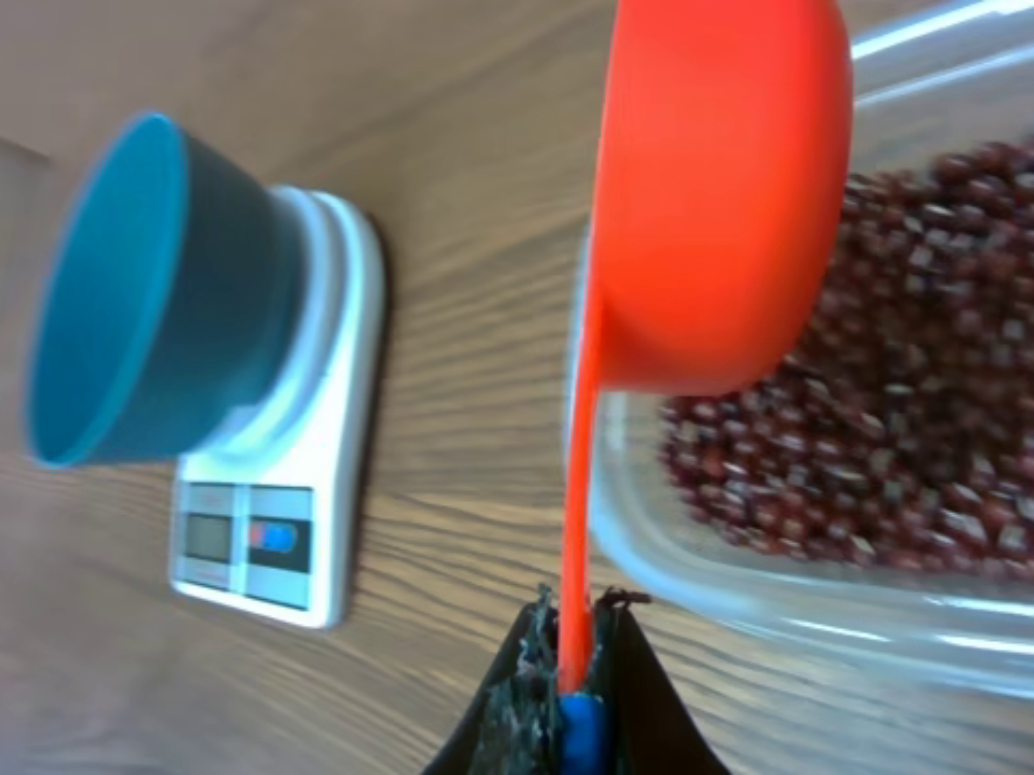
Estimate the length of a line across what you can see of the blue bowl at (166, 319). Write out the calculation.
Real size: about 13.8 cm
Edges: (128, 462), (214, 151)
Size in the image = sqrt((214 - 128)^2 + (462 - 151)^2) = 323 px
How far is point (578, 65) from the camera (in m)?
0.31
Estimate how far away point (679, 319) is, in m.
0.10
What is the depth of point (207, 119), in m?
0.58
